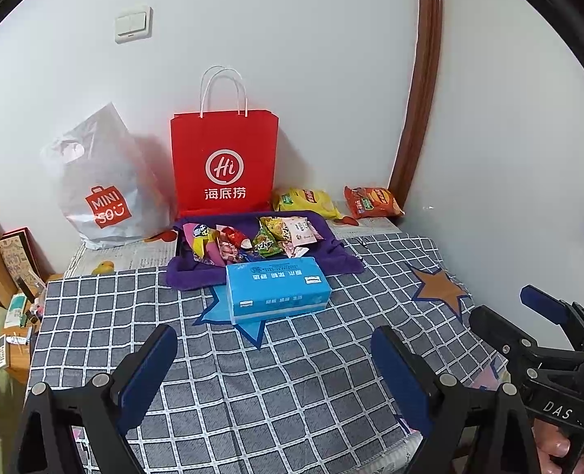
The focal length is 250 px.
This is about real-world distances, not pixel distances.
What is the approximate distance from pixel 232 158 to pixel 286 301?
13.04 inches

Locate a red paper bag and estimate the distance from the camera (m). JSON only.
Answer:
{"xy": [223, 166], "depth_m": 0.524}

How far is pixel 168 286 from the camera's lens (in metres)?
0.41

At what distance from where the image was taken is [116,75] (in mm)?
383

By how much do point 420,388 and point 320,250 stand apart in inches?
18.75

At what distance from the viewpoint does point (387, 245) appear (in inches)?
24.04

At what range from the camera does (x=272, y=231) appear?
52.5 centimetres

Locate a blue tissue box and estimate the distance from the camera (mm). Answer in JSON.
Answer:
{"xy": [276, 289], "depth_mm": 365}

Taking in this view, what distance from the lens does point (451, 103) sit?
0.55 meters

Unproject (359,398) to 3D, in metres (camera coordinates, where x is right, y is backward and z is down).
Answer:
(0.097, -0.282, 0.216)

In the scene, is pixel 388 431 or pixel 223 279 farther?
pixel 223 279

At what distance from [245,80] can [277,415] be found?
0.66 m

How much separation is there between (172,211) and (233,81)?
0.35 meters

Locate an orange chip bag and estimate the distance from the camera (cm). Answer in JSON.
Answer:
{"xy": [372, 201], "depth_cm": 74.8}

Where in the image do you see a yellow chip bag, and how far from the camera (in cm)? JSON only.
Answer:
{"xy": [307, 203], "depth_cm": 67.0}

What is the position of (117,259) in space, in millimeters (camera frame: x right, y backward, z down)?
(-377, -452, 42)

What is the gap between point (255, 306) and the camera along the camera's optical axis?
0.35 m

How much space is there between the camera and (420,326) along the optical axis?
1.242 ft

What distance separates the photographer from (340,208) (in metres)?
0.77

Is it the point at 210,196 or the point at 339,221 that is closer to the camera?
the point at 210,196

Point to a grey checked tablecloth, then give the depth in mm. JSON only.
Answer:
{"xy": [237, 382], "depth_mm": 279}

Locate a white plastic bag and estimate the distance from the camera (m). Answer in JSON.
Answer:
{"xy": [102, 186], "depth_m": 0.397}
